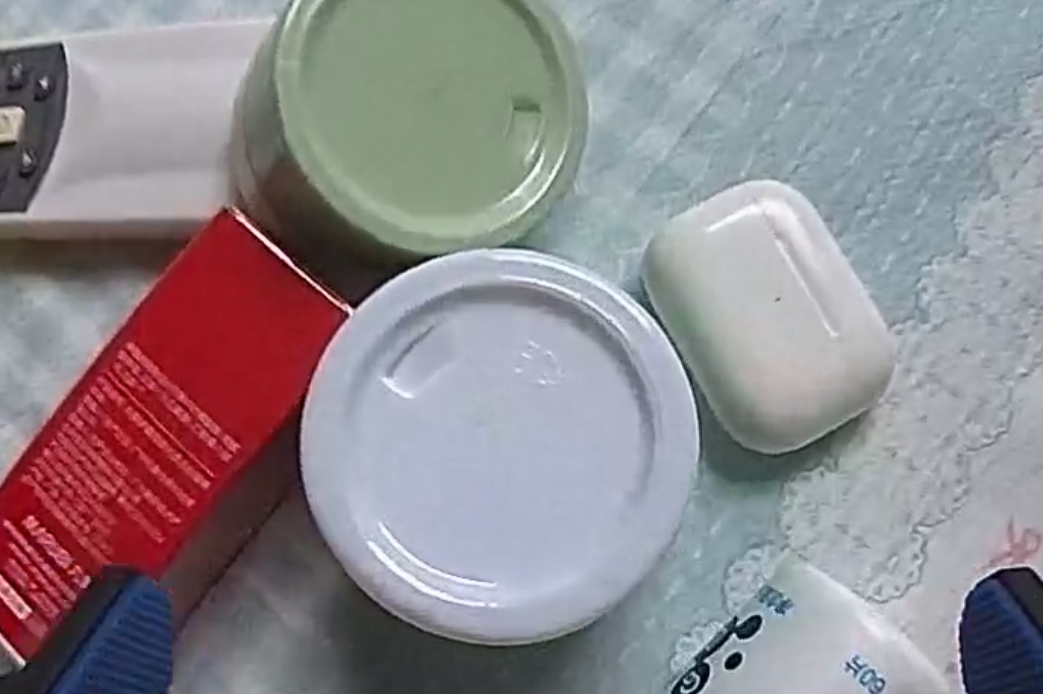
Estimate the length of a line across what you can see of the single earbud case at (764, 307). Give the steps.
Physical span ≈ 5.6 cm
Opposite edges: (704, 201), (835, 430)
Span in pixels = sqrt((835 - 704)^2 + (430 - 201)^2) = 264 px
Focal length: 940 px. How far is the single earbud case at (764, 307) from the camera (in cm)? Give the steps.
Depth = focal length * physical span / span in pixels = 940 * 5.6 / 264 = 19.9 cm
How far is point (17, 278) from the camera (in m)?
0.21
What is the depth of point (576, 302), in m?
0.15
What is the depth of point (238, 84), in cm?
20.5
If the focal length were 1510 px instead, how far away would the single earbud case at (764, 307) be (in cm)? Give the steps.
Depth = focal length * physical span / span in pixels = 1510 * 5.6 / 264 = 32.0 cm
